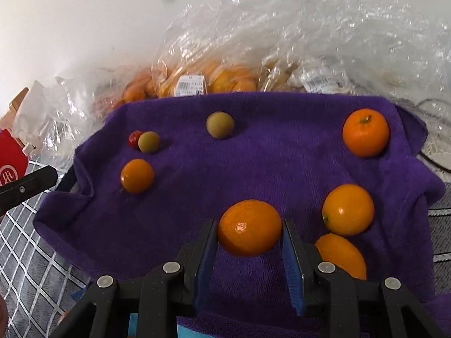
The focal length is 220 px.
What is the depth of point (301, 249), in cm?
8.8
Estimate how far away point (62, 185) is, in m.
0.185
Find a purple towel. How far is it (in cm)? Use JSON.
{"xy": [263, 154], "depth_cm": 20.2}
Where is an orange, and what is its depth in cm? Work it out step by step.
Pixel: (249, 227)
Opposite edges: (218, 228), (282, 228)
Size in the image = 282 - 218 = 64 px
True size ~ 3.2 cm
Distance = focal length * true size / size in the image = 220 * 3.2 / 64 = 11.0 cm
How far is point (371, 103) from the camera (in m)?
0.184
